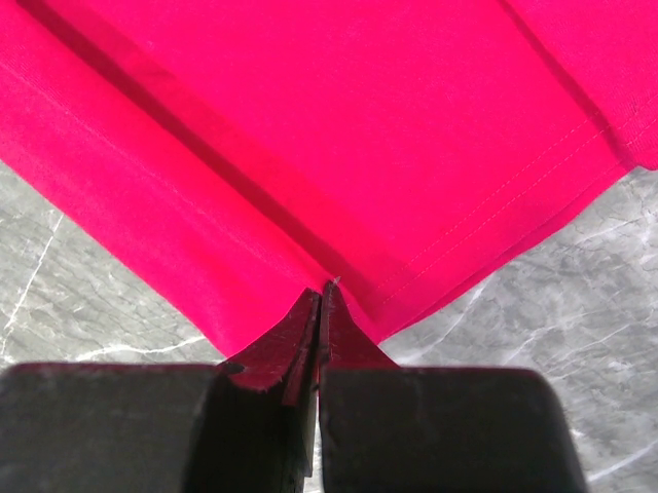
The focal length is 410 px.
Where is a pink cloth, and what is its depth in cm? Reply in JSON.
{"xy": [257, 151], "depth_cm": 15.4}
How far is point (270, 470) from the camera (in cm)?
5.8
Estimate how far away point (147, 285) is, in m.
0.189
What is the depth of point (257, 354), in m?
0.083
